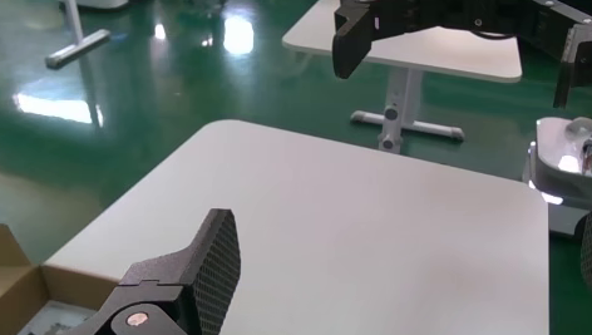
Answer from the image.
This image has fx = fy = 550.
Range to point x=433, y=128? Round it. 2.7 m.
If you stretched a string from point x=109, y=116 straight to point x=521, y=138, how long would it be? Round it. 2.1 m.
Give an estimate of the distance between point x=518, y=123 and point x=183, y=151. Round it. 2.4 m.
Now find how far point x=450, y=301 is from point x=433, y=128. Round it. 2.2 m.
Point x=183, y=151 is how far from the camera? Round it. 1.0 m.
